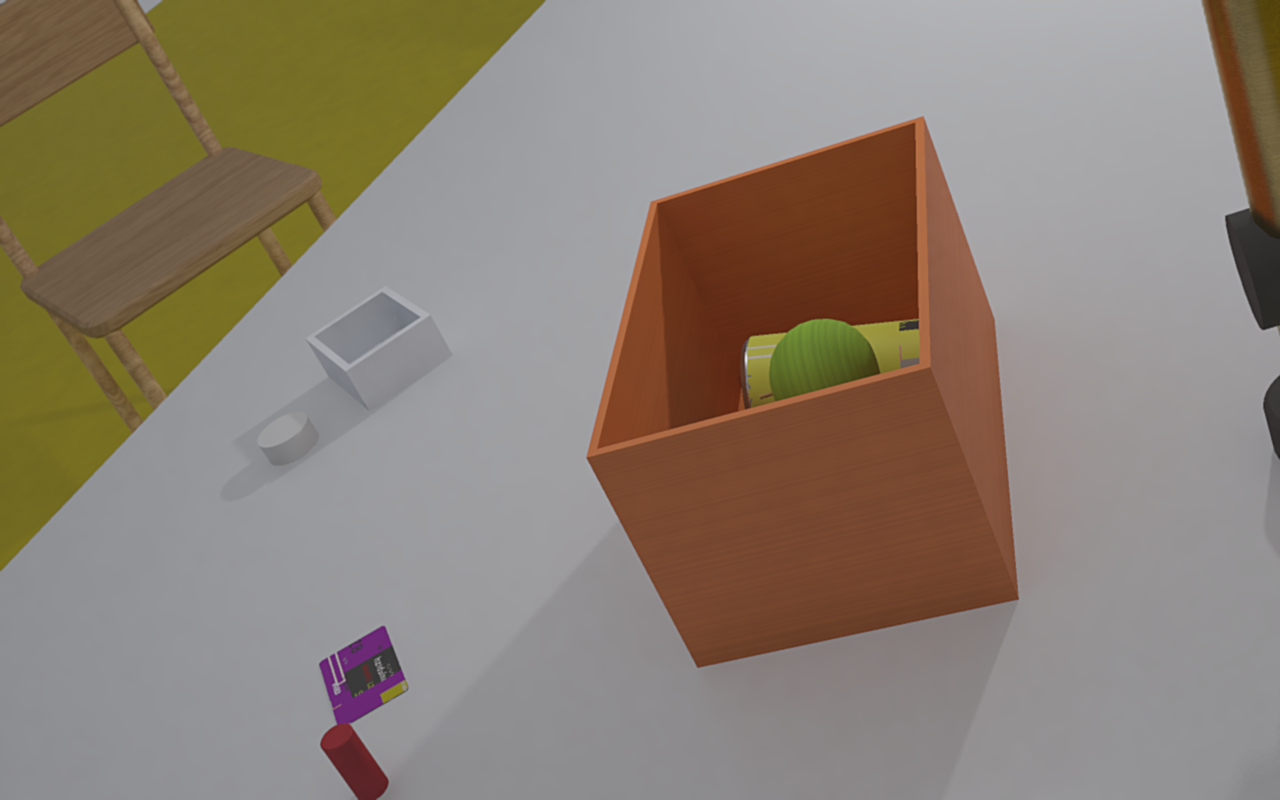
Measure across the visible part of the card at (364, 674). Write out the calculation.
Actual size ≈ 5.4 cm
Edge pixels: (328, 696), (396, 657)
Size in pixels = √((396 - 328)² + (696 - 657)²) = 78 px
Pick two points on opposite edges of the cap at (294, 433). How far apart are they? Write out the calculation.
Actual size ≈ 4.7 cm
Edge pixels: (265, 453), (311, 423)
Size in pixels = √((311 - 265)² + (453 - 423)²) = 55 px
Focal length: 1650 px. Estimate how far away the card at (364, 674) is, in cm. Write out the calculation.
Depth = focal length · actual size / size in pixels = 1650 · 5.4 / 78 = 114.2 cm
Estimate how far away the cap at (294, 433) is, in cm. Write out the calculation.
Depth = focal length · actual size / size in pixels = 1650 · 4.7 / 55 = 141.0 cm
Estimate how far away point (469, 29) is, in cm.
453.4
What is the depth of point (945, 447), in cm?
89.6
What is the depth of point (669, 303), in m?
1.13
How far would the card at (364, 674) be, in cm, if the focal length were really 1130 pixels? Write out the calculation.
Depth = focal length · actual size / size in pixels = 1130 · 5.4 / 78 = 78.2 cm
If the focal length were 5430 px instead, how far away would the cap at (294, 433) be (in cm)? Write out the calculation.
Depth = focal length · actual size / size in pixels = 5430 · 4.7 / 55 = 464.0 cm
